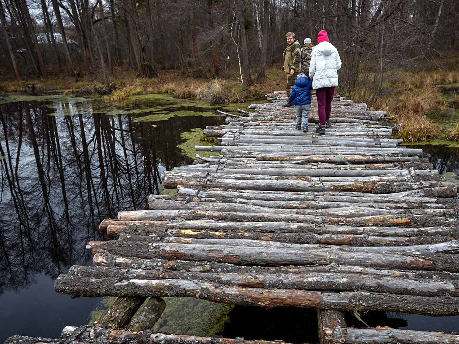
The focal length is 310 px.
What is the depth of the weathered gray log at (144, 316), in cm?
215.8
